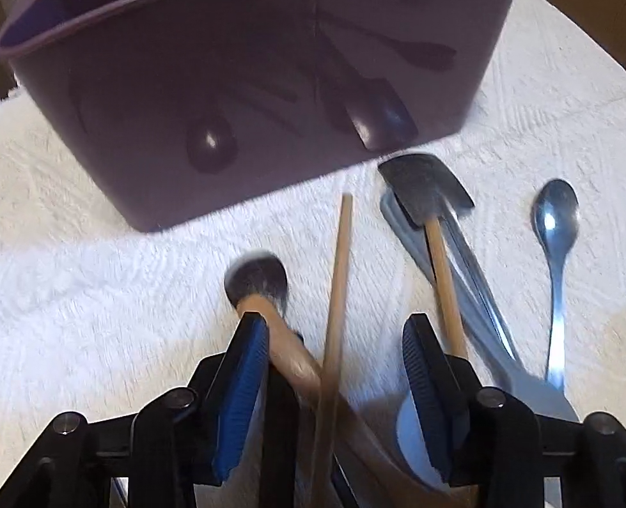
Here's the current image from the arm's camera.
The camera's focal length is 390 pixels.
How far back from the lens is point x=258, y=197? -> Point x=258, y=197 sits about 6.7 inches away.
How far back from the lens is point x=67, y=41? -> Point x=67, y=41 sits about 3.0 inches away.
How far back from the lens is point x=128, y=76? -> Point x=128, y=76 sits about 3.7 inches away.
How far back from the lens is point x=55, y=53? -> Point x=55, y=53 sits about 3.0 inches away.
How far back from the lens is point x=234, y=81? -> Point x=234, y=81 sits about 4.4 inches away.
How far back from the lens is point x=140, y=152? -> Point x=140, y=152 sits about 4.8 inches away.
